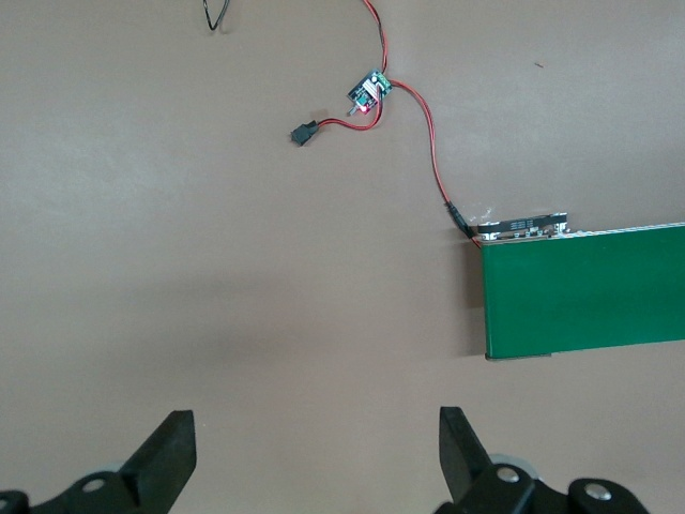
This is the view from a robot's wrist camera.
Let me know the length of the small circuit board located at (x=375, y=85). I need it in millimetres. 64 mm
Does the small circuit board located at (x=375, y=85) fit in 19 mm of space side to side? No
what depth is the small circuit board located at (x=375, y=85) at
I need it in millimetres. 538 mm
